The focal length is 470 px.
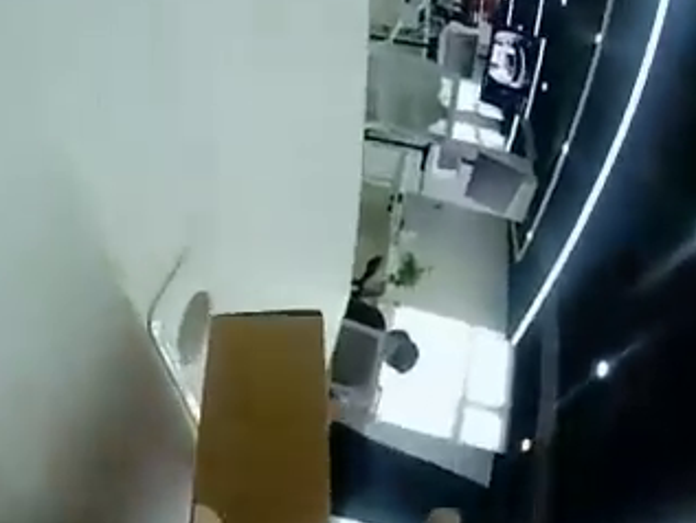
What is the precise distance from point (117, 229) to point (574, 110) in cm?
580.2

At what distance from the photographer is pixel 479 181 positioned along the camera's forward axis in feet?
11.423

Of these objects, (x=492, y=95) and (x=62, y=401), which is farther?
(x=492, y=95)

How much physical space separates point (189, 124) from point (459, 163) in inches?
140.36

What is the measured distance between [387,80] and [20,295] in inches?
88.87

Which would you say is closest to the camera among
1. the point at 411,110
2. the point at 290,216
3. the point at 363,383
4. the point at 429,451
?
the point at 290,216

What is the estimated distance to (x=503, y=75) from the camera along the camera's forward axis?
9.564 feet

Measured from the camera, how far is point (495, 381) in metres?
5.280

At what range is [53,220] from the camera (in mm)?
118

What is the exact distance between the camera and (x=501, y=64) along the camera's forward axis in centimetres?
287.0

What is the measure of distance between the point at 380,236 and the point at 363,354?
4.984 feet

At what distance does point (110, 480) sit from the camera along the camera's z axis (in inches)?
6.61

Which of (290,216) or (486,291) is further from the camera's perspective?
(486,291)

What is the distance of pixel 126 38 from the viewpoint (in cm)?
13.4

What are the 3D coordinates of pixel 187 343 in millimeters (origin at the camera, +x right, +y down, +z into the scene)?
(-84, 43, 232)

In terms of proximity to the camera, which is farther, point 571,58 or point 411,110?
point 571,58

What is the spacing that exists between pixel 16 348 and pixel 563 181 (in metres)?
5.803

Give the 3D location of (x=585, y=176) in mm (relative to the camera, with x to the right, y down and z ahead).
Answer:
(2577, -1011, 4505)

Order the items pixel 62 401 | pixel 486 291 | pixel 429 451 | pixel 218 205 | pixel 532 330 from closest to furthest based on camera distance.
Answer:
pixel 62 401 < pixel 218 205 < pixel 429 451 < pixel 532 330 < pixel 486 291

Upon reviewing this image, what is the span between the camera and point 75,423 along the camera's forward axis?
0.460 feet

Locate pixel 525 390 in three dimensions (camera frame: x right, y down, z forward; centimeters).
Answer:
(219.4, 140.8, 516.3)

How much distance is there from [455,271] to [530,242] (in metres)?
1.131

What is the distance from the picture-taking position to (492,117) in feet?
18.891
